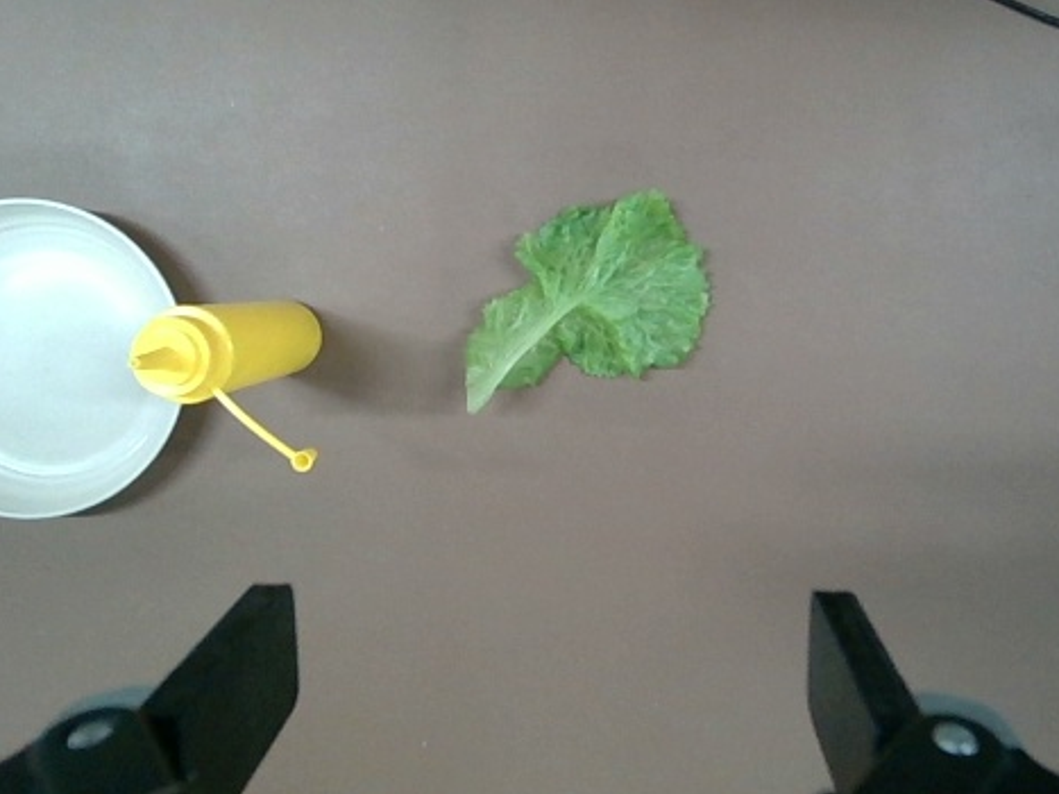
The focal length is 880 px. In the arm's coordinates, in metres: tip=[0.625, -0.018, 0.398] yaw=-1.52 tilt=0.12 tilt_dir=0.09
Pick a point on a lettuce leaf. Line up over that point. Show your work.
Lettuce leaf: pixel (615, 298)
Going straight down, the gripper lands at: (599, 386)
Error right in the picture ≈ 0.011 m
Error up in the picture ≈ 0.058 m
Picture right, in the arm's axes = (cos(yaw), sin(yaw)) = (cos(-1.52), sin(-1.52)) = (0.051, -0.999)
Picture up, in the arm's axes = (-sin(yaw), cos(yaw)) = (0.999, 0.051)
Move = error right · picture right + error up · picture up = 0.011 · (0.051, -0.999) + 0.058 · (0.999, 0.051) = (0.059, -0.008) m
New position = tip + move = (0.625, -0.018) + (0.059, -0.008) = (0.684, -0.026) m
Distance to move = √(0.059² + (-0.008)²) = 0.060 m
Lined up already (within 0.02 m)? 0.060 ≥ 0.02, so no
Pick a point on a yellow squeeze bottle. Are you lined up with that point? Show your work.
Yellow squeeze bottle: pixel (196, 355)
Going straight down, the gripper lands at: (599, 386)
Error right in the picture ≈ -0.186 m
Error up in the picture ≈ 0.035 m
Picture right, in the arm's axes = (cos(yaw), sin(yaw)) = (cos(-1.52), sin(-1.52)) = (0.051, -0.999)
Picture up, in the arm's axes = (-sin(yaw), cos(yaw)) = (0.999, 0.051)
Move = error right · picture right + error up · picture up = -0.186 · (0.051, -0.999) + 0.035 · (0.999, 0.051) = (0.025, 0.188) m
New position = tip + move = (0.625, -0.018) + (0.025, 0.188) = (0.650, 0.170) m
Distance to move = √(0.025² + 0.188²) = 0.190 m
Lined up (within 0.02 m)? 0.190 ≥ 0.02, so no
